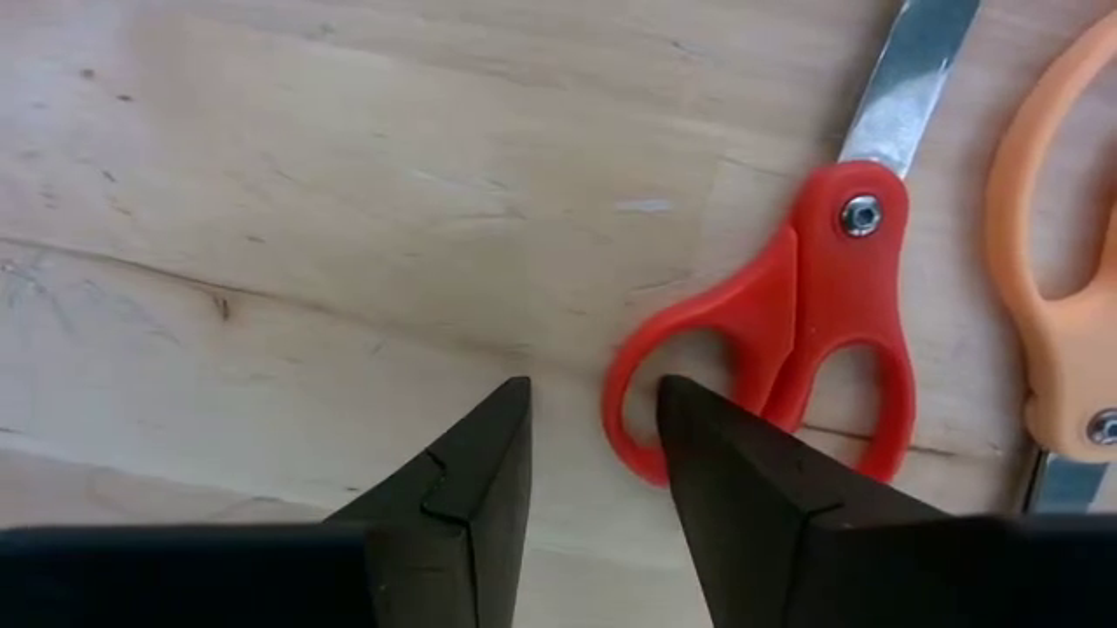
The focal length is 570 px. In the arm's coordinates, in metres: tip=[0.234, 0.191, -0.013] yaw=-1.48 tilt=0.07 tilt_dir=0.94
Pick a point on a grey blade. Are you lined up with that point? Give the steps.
Grey blade: at (917, 44)
Going straight down, the gripper lands at: (611, 407)
Gap right in the picture ≈ 0.047 m
Gap up in the picture ≈ 0.065 m
Picture right, in the arm's axes = (cos(yaw), sin(yaw)) = (cos(-1.48), sin(-1.48)) = (0.091, -0.996)
Picture up, in the arm's axes = (-sin(yaw), cos(yaw)) = (0.996, 0.091)
Move = gap right * picture right + gap up * picture up = 0.047 * (0.091, -0.996) + 0.065 * (0.996, 0.091) = (0.069, -0.041) m
New position = tip + move = (0.234, 0.191) + (0.069, -0.041) = (0.303, 0.150) m
Distance to move = sqrt(0.069^2 + (-0.041)^2) = 0.080 m
Lined up (within 0.02 m)? 0.080 >= 0.02, so no
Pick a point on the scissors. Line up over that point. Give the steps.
Scissors: at (805, 304)
Going straight down, the gripper lands at: (611, 407)
Gap right in the picture ≈ 0.034 m
Gap up in the picture ≈ 0.021 m
Picture right, in the arm's axes = (cos(yaw), sin(yaw)) = (cos(-1.48), sin(-1.48)) = (0.091, -0.996)
Picture up, in the arm's axes = (-sin(yaw), cos(yaw)) = (0.996, 0.091)
Move = gap right * picture right + gap up * picture up = 0.034 * (0.091, -0.996) + 0.021 * (0.996, 0.091) = (0.024, -0.032) m
New position = tip + move = (0.234, 0.191) + (0.024, -0.032) = (0.258, 0.159) m
Distance to move = sqrt(0.024^2 + (-0.032)^2) = 0.040 m
Lined up before the move (within 0.02 m)? 0.040 >= 0.02, so no
